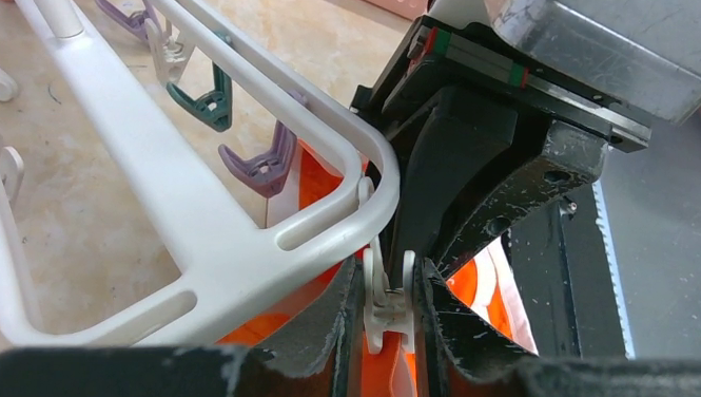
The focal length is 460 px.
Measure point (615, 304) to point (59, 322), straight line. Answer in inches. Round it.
17 in
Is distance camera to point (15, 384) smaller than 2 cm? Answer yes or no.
no
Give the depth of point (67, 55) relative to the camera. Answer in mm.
185 mm
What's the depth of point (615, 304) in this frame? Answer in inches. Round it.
16 in
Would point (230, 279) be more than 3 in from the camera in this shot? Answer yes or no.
yes
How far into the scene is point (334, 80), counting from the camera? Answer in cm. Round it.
43 cm
